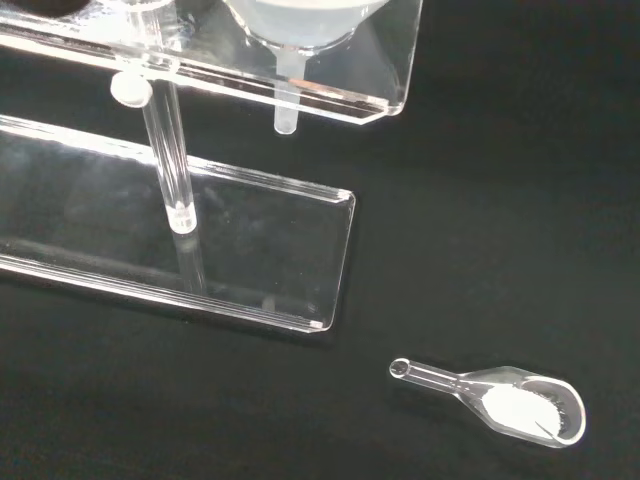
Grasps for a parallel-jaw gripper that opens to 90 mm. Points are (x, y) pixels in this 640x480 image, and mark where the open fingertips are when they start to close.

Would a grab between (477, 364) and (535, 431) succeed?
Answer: No

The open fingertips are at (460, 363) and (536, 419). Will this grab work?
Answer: No

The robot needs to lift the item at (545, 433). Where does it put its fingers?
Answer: [[503, 444], [522, 358]]

